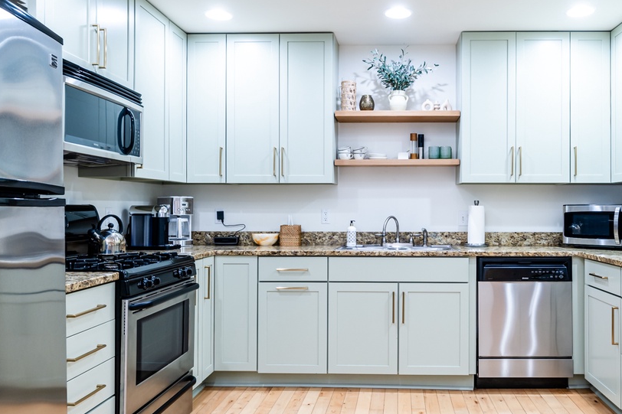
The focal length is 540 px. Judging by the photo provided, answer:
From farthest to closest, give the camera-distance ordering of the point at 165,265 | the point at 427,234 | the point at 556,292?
1. the point at 427,234
2. the point at 556,292
3. the point at 165,265

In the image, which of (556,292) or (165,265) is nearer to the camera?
(165,265)

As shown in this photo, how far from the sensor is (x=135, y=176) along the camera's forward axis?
126 inches

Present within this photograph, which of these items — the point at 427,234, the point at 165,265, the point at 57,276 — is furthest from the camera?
the point at 427,234

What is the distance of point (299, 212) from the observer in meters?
4.15

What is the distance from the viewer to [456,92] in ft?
13.1

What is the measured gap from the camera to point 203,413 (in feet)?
10.5

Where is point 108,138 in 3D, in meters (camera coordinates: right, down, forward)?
(-0.96, -0.34, 2.73)

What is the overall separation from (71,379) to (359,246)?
2.33 meters

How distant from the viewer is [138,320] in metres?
2.46

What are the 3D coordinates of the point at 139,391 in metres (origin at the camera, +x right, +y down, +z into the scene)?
(-0.74, 0.81, 2.50)

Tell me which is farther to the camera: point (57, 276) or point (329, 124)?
point (329, 124)

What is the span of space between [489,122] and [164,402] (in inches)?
104

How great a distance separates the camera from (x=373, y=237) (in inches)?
160

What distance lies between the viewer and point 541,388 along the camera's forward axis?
337 centimetres

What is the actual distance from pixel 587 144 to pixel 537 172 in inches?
15.6

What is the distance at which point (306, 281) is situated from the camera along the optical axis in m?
3.49

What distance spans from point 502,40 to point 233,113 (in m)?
1.98

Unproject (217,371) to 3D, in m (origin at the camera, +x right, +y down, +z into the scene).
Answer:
(-0.59, 1.09, 3.69)

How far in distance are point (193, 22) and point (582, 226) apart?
9.78 feet

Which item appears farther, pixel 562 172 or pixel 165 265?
pixel 562 172

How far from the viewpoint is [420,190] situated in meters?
4.02

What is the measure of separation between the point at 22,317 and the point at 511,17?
316 centimetres
